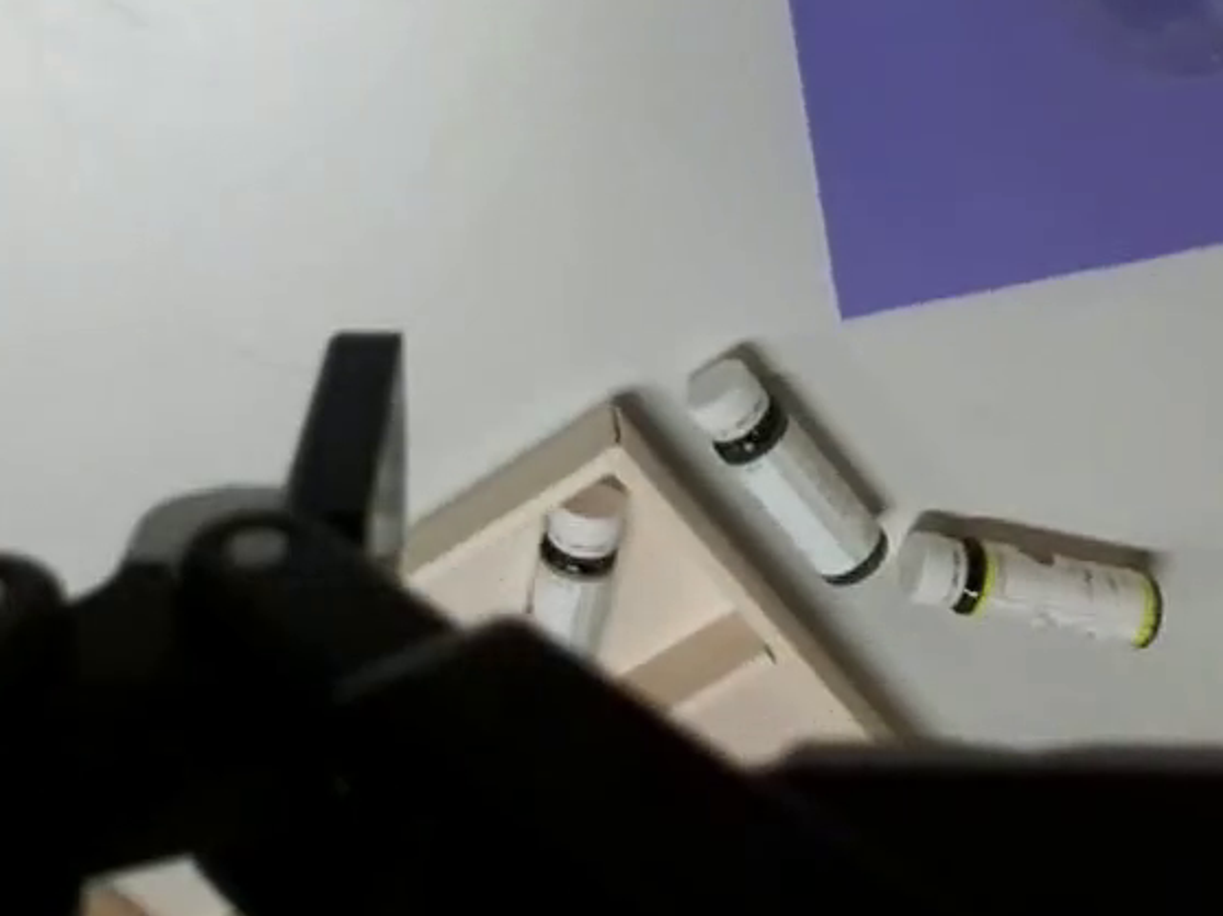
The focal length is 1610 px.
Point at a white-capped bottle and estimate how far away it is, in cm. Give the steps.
Location: (772, 454)
Edges: (701, 368), (869, 573)
Span in the image = √((869 − 701)² + (573 − 368)²) = 265 px
Physical span ≈ 8.2 cm
Distance = focal length × physical span / span in the image = 1610 × 8.2 / 265 = 49.8 cm
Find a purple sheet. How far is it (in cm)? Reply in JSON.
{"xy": [1026, 163], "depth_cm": 45.5}
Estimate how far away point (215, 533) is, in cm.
11.6
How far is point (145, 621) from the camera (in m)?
0.11
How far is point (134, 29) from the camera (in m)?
0.43
